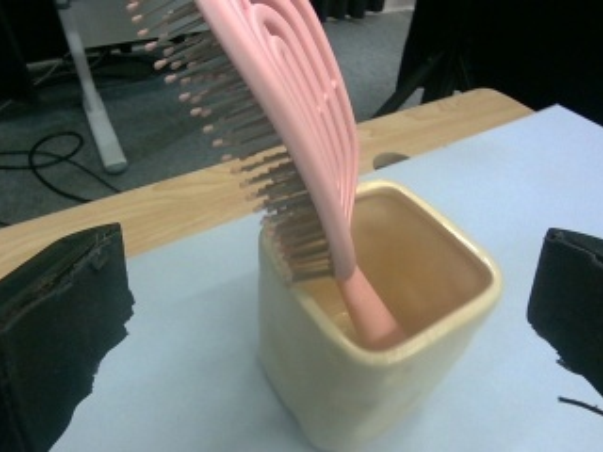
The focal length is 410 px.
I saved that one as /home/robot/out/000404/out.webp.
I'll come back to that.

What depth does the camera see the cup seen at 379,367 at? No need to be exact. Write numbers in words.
five inches
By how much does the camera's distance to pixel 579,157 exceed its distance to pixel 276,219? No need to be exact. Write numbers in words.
twelve inches
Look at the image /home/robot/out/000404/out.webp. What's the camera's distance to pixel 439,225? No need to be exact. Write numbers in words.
seven inches
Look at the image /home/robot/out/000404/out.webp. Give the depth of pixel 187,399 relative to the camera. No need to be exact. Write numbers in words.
nine inches
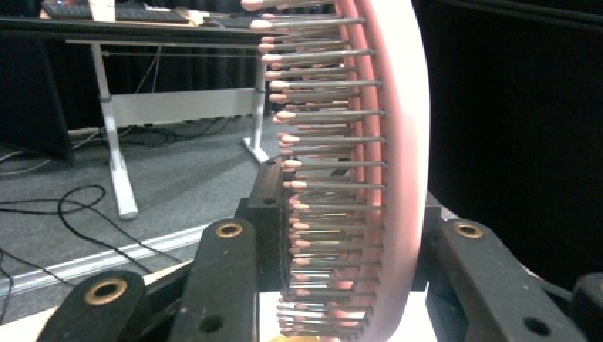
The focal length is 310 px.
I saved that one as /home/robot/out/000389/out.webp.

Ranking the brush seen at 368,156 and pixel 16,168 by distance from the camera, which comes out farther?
pixel 16,168
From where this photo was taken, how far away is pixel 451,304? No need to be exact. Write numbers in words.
three inches
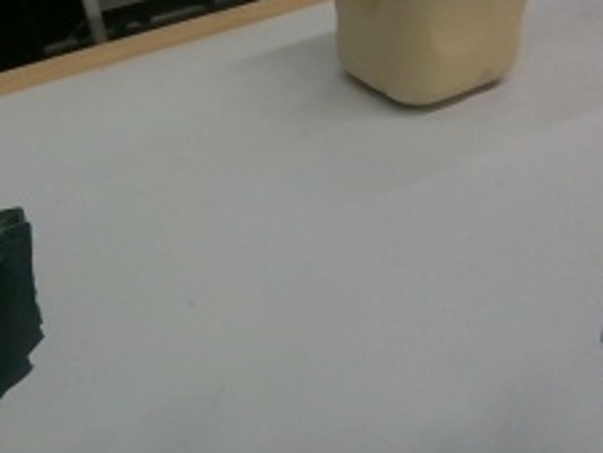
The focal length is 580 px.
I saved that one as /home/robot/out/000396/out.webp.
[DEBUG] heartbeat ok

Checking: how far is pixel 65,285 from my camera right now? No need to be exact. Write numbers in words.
nine inches
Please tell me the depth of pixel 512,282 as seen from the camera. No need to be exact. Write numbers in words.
nine inches
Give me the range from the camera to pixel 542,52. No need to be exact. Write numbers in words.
fourteen inches
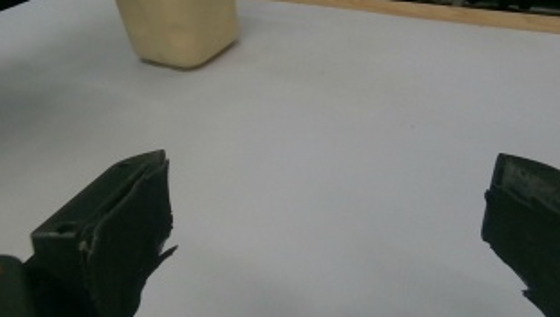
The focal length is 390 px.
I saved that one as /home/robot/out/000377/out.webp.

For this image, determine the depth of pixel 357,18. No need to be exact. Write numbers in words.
sixteen inches
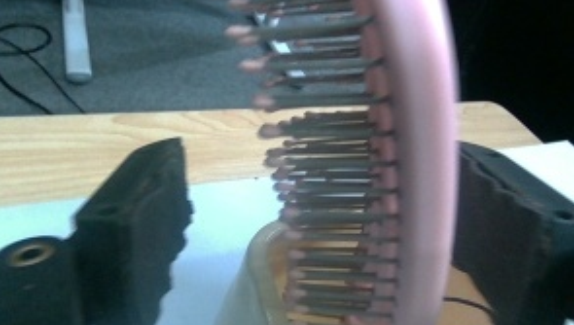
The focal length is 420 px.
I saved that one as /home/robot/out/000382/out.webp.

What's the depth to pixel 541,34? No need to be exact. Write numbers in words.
forty-eight inches
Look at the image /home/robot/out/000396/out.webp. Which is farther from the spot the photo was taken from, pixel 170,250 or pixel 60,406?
pixel 170,250
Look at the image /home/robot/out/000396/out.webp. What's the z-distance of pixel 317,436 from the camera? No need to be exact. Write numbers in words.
seven inches
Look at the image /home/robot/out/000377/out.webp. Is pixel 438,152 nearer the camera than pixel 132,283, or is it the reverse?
pixel 132,283
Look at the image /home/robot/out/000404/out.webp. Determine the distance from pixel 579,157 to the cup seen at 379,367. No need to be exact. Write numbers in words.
sixteen inches
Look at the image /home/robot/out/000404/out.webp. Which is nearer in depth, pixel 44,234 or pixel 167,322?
pixel 167,322
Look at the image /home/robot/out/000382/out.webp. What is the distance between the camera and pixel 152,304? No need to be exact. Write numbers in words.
three inches
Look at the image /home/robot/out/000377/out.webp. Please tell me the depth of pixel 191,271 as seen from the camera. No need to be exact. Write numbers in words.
seven inches
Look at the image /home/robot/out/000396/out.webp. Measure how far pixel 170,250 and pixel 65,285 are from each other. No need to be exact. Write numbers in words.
two inches
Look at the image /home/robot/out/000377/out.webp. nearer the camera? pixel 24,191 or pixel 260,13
pixel 24,191
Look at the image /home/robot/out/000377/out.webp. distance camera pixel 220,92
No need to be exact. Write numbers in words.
twelve inches
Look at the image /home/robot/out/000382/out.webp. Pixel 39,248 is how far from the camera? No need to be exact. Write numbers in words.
three inches
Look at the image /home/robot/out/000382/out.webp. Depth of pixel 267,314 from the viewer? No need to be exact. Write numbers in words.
four inches
